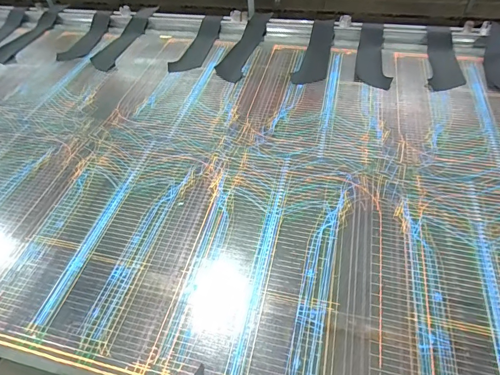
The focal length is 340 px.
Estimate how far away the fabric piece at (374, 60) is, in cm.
104.3
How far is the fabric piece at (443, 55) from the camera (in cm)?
100.7
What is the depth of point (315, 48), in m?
1.06
